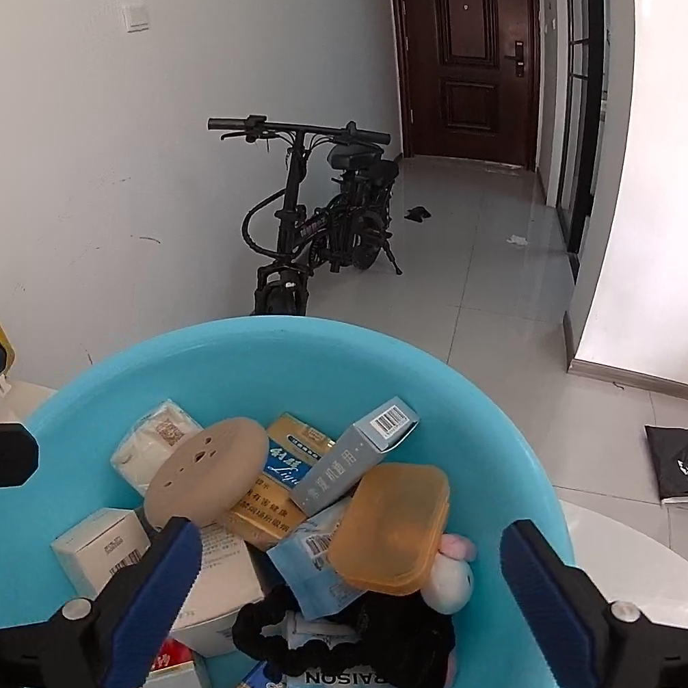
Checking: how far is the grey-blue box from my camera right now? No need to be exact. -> 188 millimetres
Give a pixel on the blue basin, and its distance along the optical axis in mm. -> (526, 483), 161 millimetres
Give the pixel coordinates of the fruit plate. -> not found
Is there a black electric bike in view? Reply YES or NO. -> YES
